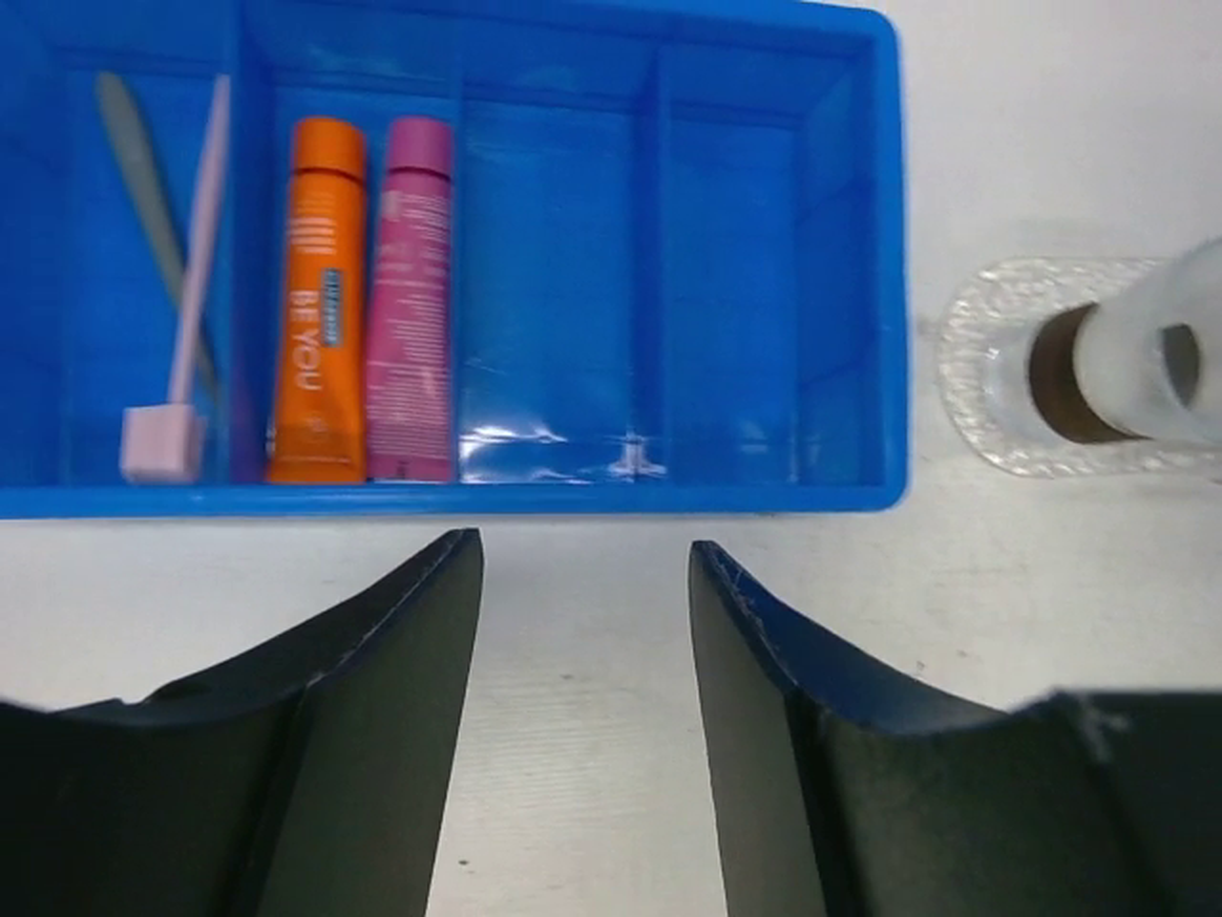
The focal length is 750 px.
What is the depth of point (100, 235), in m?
0.313
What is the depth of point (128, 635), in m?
0.316
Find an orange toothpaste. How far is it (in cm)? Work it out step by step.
Pixel: (319, 383)
Endpoints: (285, 300), (363, 300)
Apparent size = 363 − 285 = 78 px
Physical size ≈ 3.1 cm
Distance = focal length × physical size ÷ apparent size = 750 × 3.1 ÷ 78 = 29.8 cm
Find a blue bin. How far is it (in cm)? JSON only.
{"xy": [753, 333], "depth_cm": 36.6}
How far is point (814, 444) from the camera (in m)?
0.348
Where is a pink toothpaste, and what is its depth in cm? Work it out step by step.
Pixel: (409, 306)
Endpoints: (370, 301), (446, 300)
Apparent size = √((446 − 370)² + (301 − 300)²) = 76 px
Physical size ≈ 3.2 cm
Distance = focal length × physical size ÷ apparent size = 750 × 3.2 ÷ 76 = 31.6 cm
